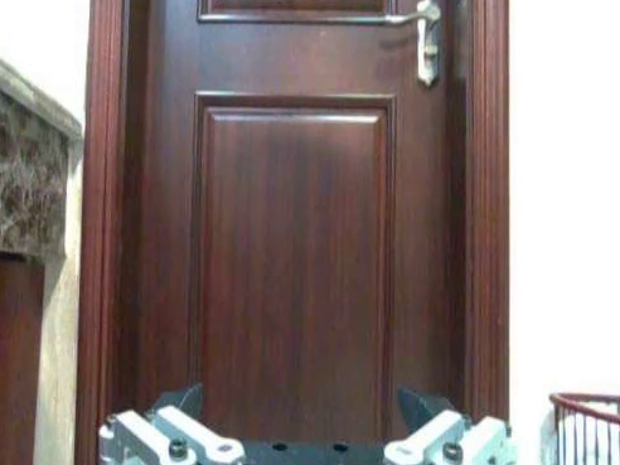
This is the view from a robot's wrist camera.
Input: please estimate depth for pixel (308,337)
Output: approx. 0.883 m
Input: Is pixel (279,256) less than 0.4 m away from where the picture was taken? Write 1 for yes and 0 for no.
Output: 0
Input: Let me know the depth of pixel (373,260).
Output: approx. 0.902 m
